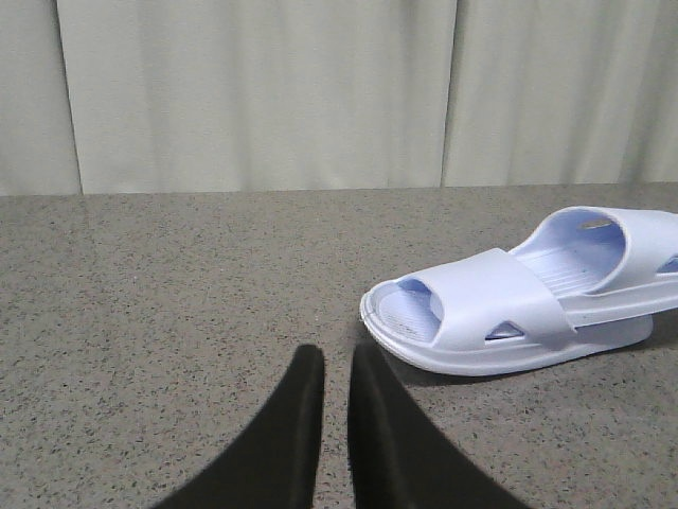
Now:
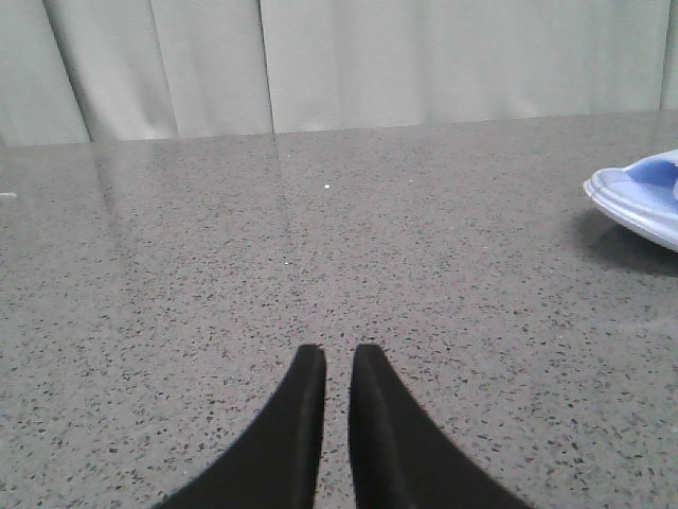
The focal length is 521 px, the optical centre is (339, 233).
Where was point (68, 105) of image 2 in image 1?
out of view
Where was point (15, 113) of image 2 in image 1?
out of view
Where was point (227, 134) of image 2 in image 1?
[25, 195]
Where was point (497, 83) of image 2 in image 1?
[308, 158]
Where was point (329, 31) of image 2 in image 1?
[142, 101]
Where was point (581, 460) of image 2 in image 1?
out of view
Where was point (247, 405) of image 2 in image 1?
out of view
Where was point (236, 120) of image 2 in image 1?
[37, 182]
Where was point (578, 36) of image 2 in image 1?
[375, 123]
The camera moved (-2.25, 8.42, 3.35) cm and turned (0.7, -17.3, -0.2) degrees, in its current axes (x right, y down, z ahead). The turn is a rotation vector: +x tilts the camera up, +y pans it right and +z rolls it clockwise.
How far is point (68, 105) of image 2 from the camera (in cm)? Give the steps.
Same point in image 1: out of view, so can't triangulate
Depth ≈ 63.0 cm
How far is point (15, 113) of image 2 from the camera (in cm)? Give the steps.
Same point in image 1: out of view, so can't triangulate
Depth ≈ 63.7 cm
